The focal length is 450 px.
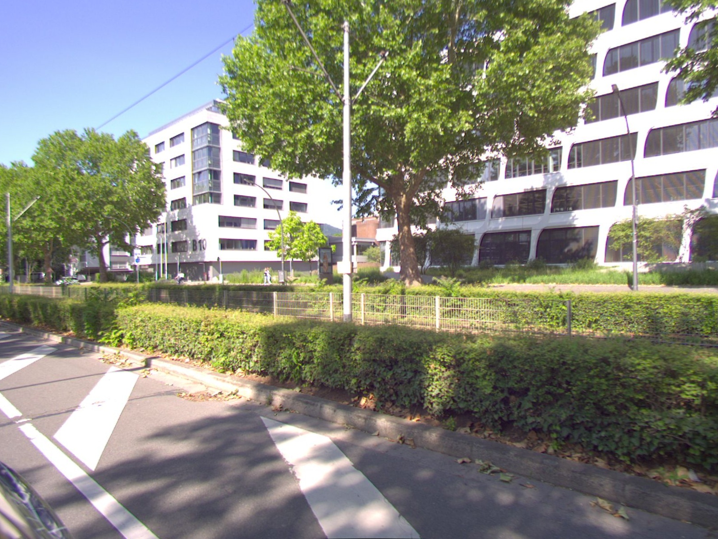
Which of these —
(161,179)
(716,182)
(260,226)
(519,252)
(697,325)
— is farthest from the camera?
(260,226)

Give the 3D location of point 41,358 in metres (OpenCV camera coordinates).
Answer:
(-6.29, 1.72, 9.13)

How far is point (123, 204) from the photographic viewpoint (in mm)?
57328

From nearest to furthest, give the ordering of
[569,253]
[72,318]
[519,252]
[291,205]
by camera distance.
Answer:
1. [72,318]
2. [569,253]
3. [519,252]
4. [291,205]

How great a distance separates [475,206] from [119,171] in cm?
4427

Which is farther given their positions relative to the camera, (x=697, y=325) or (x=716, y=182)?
(x=716, y=182)

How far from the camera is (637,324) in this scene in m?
9.18

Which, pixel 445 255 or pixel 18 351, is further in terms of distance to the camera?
pixel 445 255

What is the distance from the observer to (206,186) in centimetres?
6604

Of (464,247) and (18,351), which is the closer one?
(18,351)

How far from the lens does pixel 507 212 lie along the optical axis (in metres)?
42.2

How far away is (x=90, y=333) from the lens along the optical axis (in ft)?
34.9

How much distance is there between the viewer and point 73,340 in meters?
11.2

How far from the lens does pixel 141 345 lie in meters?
8.77

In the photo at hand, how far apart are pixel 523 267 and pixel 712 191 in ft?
49.7

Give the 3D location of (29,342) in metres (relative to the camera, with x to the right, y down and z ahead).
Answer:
(-8.64, 1.85, 12.13)

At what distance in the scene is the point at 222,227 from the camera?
239ft

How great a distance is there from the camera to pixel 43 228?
176ft

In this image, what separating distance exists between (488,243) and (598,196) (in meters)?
11.1

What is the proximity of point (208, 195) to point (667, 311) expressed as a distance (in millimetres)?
64536

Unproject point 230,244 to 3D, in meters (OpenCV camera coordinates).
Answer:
(-19.19, -3.67, 68.10)

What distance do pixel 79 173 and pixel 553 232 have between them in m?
57.9

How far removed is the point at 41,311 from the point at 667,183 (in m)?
39.2
